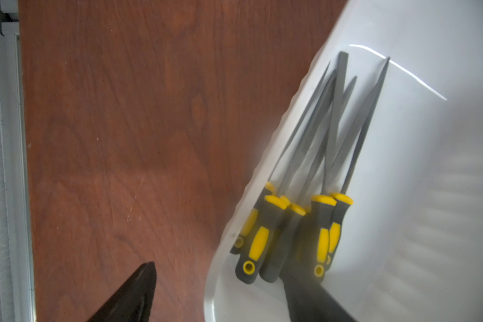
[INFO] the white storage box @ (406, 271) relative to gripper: right 16.5 centimetres / down 6.6 centimetres / forward 4.0 centimetres
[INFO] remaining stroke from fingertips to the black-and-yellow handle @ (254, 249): 3.4 centimetres
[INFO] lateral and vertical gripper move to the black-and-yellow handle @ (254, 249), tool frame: right 2.5 centimetres / down 3.2 centimetres
